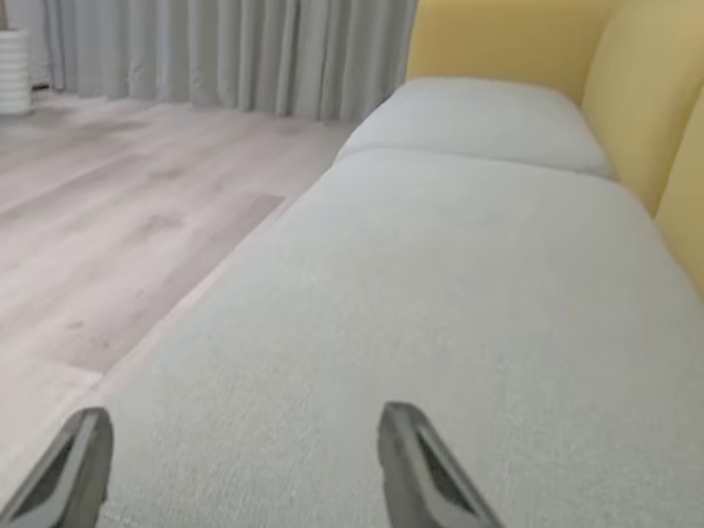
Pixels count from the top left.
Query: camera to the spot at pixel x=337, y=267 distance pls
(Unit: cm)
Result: 73.5 cm.
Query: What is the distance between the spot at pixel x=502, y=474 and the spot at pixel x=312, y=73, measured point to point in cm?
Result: 311.6 cm.
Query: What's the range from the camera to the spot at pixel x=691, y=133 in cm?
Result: 124.4 cm.
